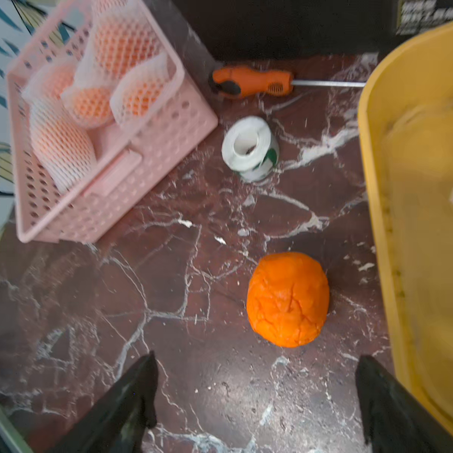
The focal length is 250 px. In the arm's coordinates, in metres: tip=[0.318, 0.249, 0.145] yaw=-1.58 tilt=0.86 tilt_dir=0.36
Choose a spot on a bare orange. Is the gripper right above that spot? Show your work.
Bare orange: at (288, 298)
Spot straight below the gripper: (307, 343)
Gap right in the picture ≈ -0.006 m
Gap up in the picture ≈ 0.027 m
Picture right, in the arm's axes = (cos(yaw), sin(yaw)) = (cos(-1.58), sin(-1.58)) = (-0.009, -1.000)
Picture up, in the arm's axes = (-sin(yaw), cos(yaw)) = (1.000, -0.009)
Move = gap right × picture right + gap up × picture up = -0.006 × (-0.009, -1.000) + 0.027 × (1.000, -0.009) = (0.027, 0.006) m
Goal = tip + move = (0.318, 0.249) + (0.027, 0.006) = (0.345, 0.255) m
Distance to move = √(0.027² + 0.006²) = 0.028 m
Lined up (within 0.02 m)? 0.028 ≥ 0.02, so no
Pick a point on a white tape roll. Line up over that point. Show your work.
White tape roll: at (249, 147)
Spot straight below the gripper: (307, 343)
Gap right in the picture ≈ -0.051 m
Gap up in the picture ≈ 0.166 m
Picture right, in the arm's axes = (cos(yaw), sin(yaw)) = (cos(-1.58), sin(-1.58)) = (-0.009, -1.000)
Picture up, in the arm's axes = (-sin(yaw), cos(yaw)) = (1.000, -0.009)
Move = gap right × picture right + gap up × picture up = -0.051 × (-0.009, -1.000) + 0.166 × (1.000, -0.009) = (0.166, 0.050) m
Goal = tip + move = (0.318, 0.249) + (0.166, 0.050) = (0.484, 0.299) m
Distance to move = √(0.166² + 0.050²) = 0.173 m
Lined up already (within 0.02 m)? 0.173 ≥ 0.02, so no
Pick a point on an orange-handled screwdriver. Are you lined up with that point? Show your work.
Orange-handled screwdriver: at (253, 82)
Spot straight below the gripper: (307, 343)
Gap right in the picture ≈ -0.045 m
Gap up in the picture ≈ 0.239 m
Picture right, in the arm's axes = (cos(yaw), sin(yaw)) = (cos(-1.58), sin(-1.58)) = (-0.009, -1.000)
Picture up, in the arm's axes = (-sin(yaw), cos(yaw)) = (1.000, -0.009)
Move = gap right × picture right + gap up × picture up = -0.045 × (-0.009, -1.000) + 0.239 × (1.000, -0.009) = (0.239, 0.043) m
Goal = tip + move = (0.318, 0.249) + (0.239, 0.043) = (0.557, 0.292) m
Distance to move = √(0.239² + 0.043²) = 0.243 m
Lined up (within 0.02 m)? 0.243 ≥ 0.02, so no
